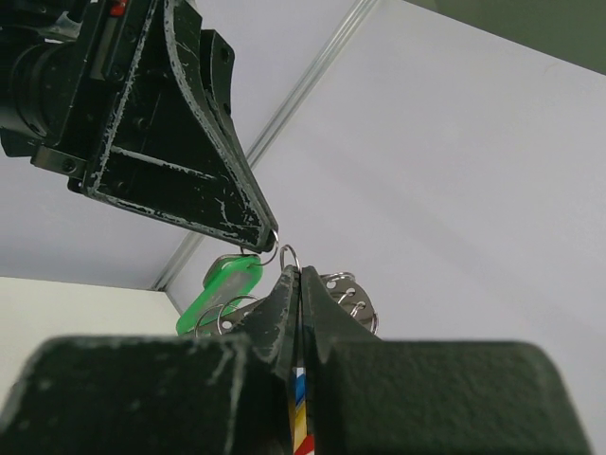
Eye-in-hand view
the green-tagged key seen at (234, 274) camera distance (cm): 15.6
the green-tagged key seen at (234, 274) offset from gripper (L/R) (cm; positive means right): -2.8
